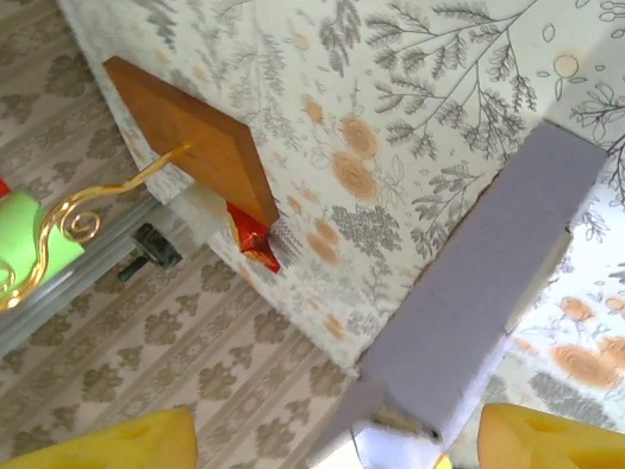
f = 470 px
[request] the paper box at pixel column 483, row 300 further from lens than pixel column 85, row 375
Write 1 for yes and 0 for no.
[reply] 0
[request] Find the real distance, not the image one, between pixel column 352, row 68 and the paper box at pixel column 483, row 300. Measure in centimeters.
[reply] 15.6 centimeters
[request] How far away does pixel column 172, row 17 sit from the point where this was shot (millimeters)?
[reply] 356 millimeters
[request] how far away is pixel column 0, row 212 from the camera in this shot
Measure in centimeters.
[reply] 43.5 centimeters
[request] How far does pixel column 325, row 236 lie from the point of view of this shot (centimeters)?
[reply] 43.3 centimeters
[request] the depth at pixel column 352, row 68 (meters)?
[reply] 0.252 meters
